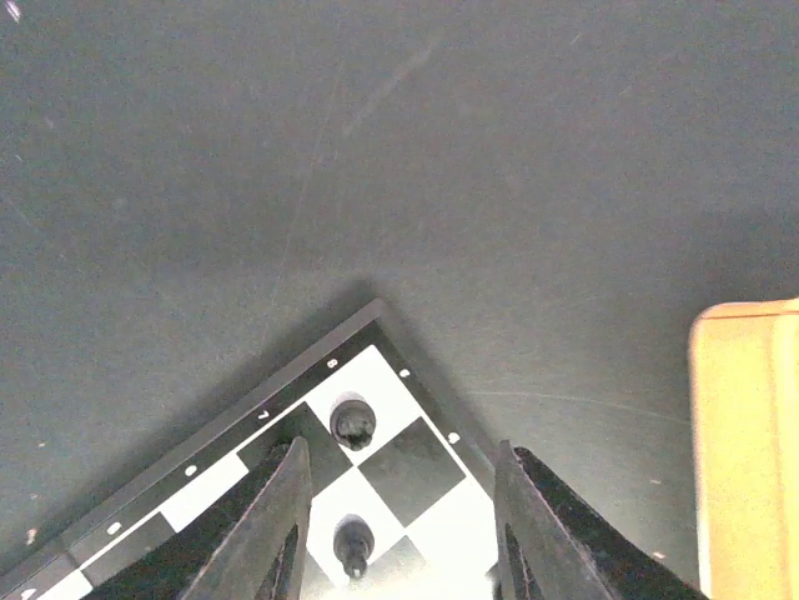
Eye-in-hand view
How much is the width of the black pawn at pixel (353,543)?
~0.014 m
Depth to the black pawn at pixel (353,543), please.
~0.176 m
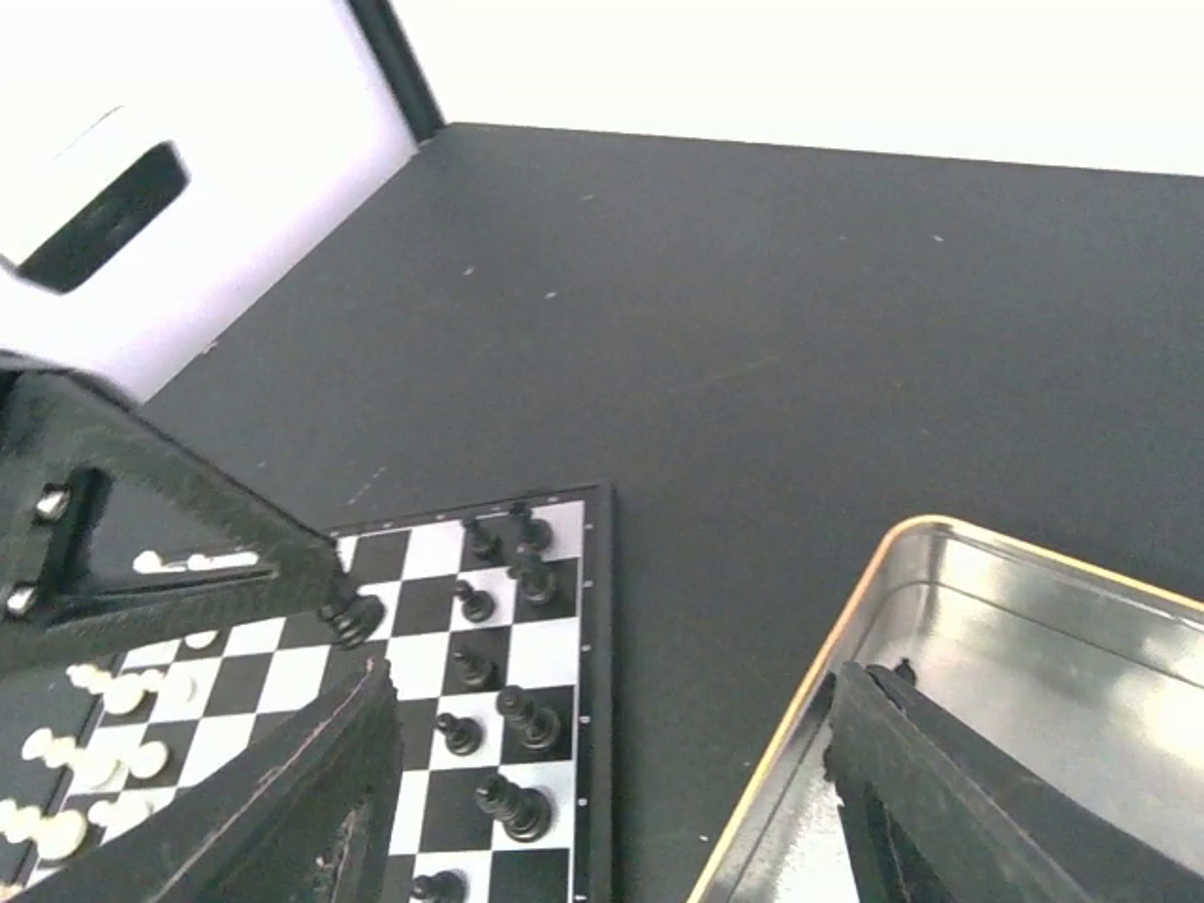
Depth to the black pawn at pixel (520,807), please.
~0.265 m
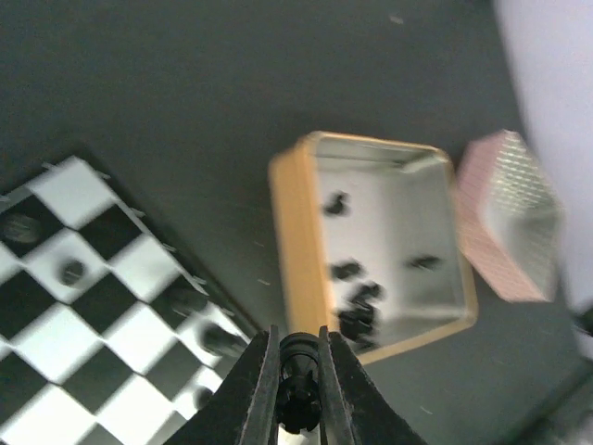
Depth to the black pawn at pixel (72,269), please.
~0.214 m
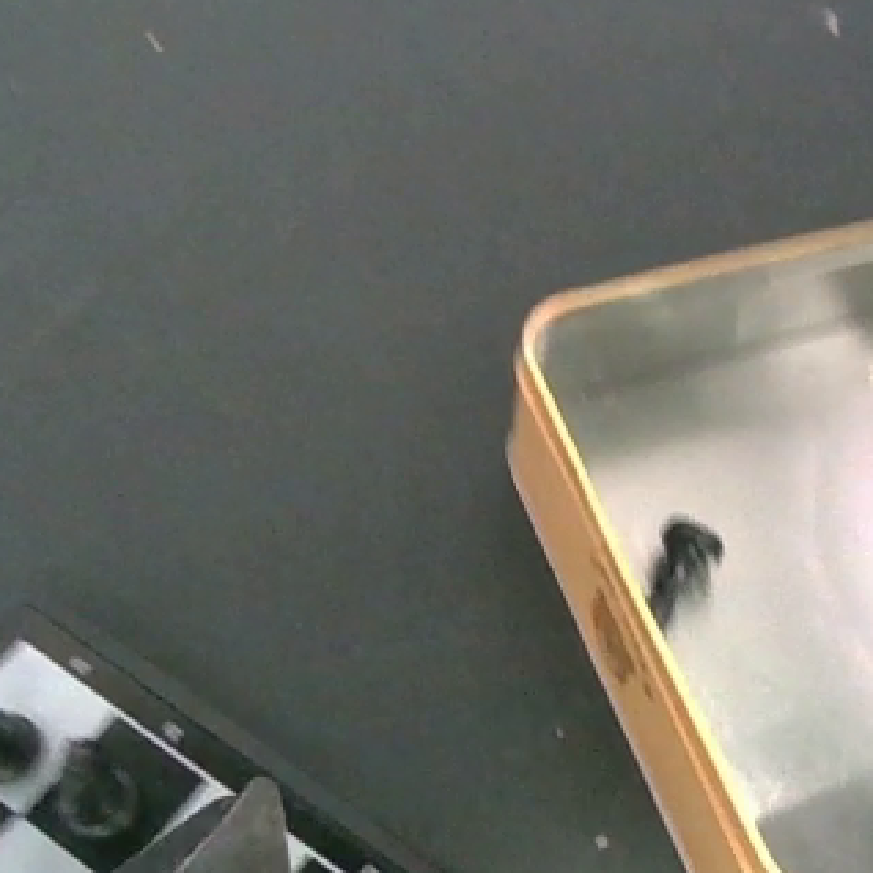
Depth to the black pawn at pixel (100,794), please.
~0.260 m
